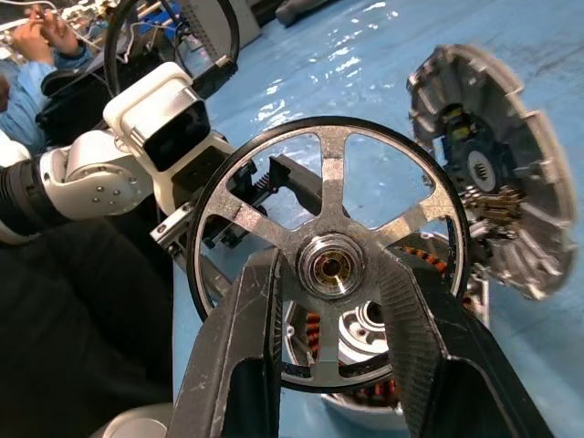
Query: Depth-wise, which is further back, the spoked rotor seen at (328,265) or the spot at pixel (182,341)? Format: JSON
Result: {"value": "spot at pixel (182,341)"}
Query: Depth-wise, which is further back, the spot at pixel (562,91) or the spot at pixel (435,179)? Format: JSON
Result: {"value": "spot at pixel (562,91)"}
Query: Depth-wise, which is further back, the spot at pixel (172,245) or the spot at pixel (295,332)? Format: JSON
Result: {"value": "spot at pixel (172,245)"}
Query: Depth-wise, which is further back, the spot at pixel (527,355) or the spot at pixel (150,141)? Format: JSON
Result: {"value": "spot at pixel (150,141)"}
